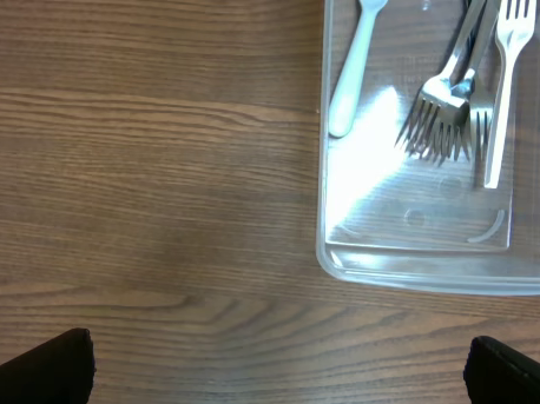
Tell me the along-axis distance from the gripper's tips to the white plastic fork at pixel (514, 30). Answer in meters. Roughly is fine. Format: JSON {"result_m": 0.27}
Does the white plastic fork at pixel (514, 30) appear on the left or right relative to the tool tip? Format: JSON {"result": "right"}
